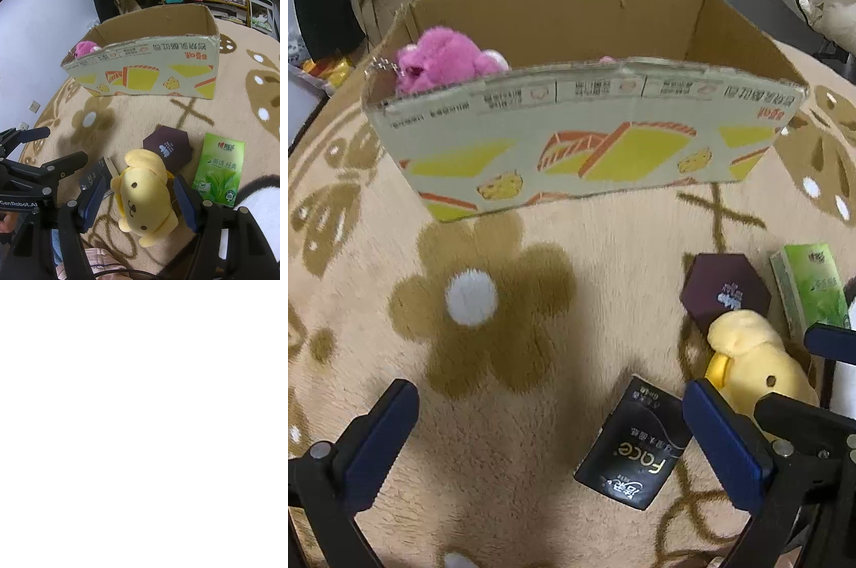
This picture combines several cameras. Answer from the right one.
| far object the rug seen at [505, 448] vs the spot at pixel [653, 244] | spot at pixel [653, 244] |
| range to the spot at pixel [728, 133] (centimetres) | 16 |
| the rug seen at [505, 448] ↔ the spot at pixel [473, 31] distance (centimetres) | 29 |
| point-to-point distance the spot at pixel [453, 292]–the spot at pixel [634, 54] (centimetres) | 26 |
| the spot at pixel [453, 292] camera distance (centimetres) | 18 |
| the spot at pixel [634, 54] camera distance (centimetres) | 23 |
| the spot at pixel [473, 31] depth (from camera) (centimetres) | 18 |
